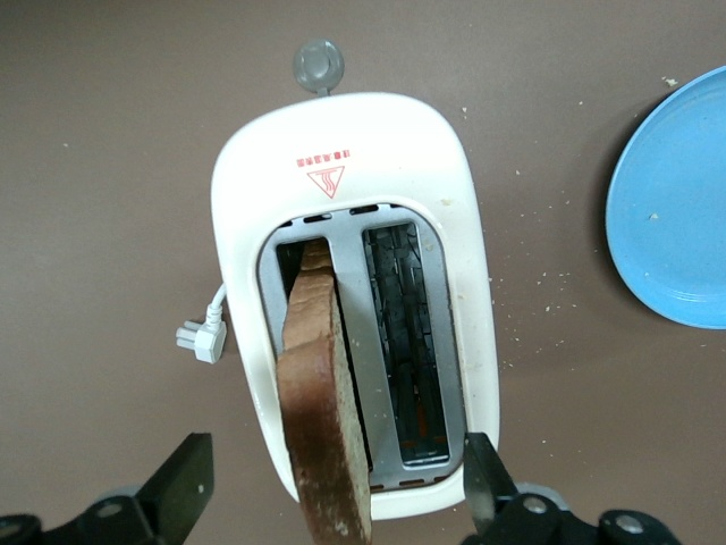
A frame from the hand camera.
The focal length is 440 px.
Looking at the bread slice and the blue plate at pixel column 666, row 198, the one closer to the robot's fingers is the bread slice.
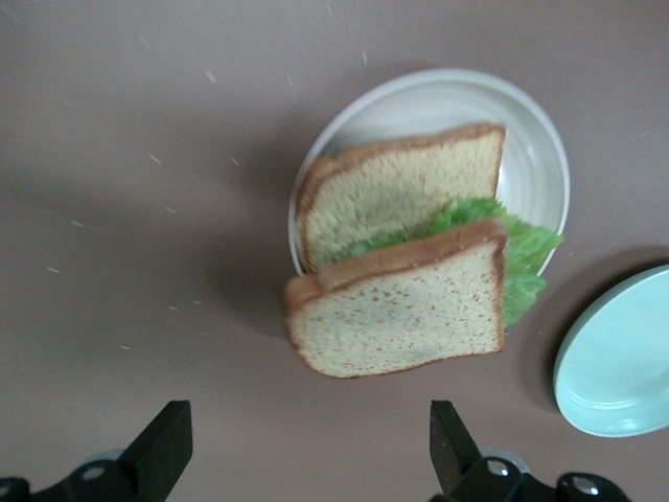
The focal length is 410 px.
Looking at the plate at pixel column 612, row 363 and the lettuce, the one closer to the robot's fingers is the lettuce.
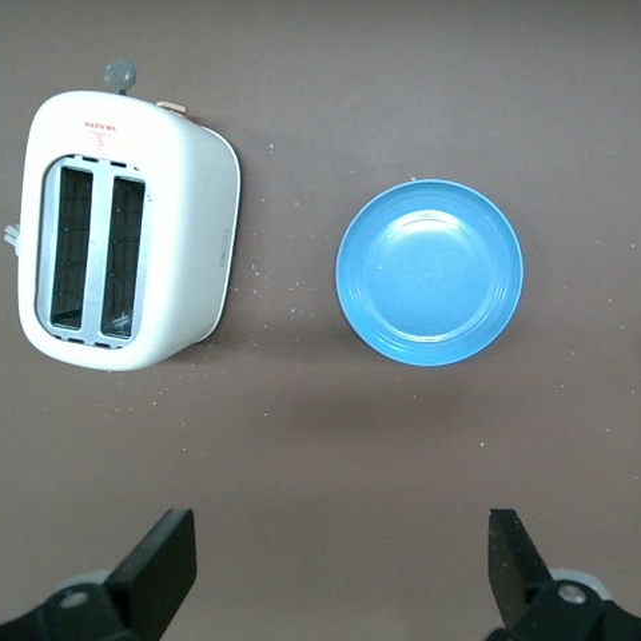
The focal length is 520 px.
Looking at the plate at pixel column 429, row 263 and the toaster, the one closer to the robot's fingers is the toaster.
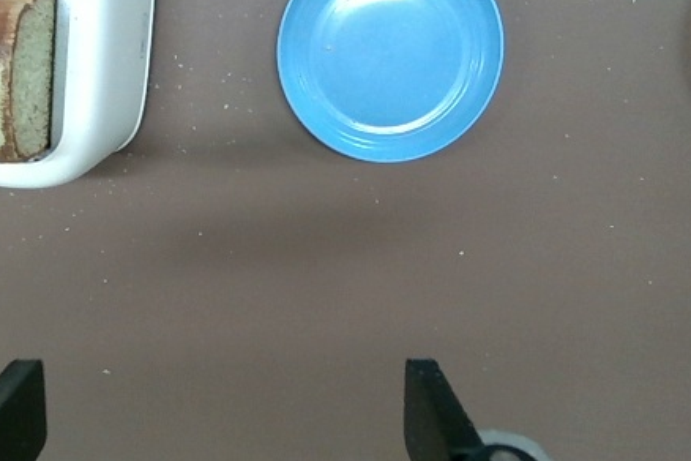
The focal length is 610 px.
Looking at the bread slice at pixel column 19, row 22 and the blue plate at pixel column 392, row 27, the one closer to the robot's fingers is the bread slice.
